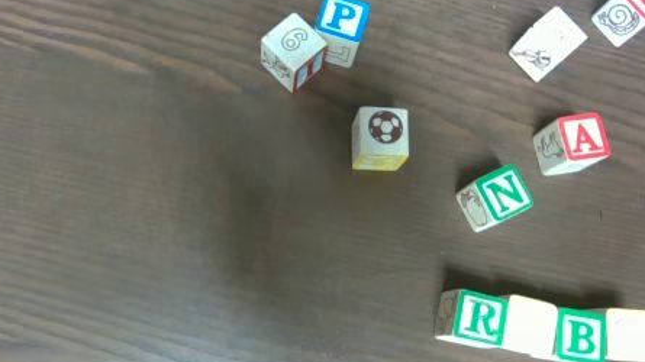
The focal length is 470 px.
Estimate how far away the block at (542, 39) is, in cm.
31.7
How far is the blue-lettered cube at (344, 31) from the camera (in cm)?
29.7
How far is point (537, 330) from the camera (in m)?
0.269
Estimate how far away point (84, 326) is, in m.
0.277
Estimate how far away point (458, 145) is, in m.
0.319
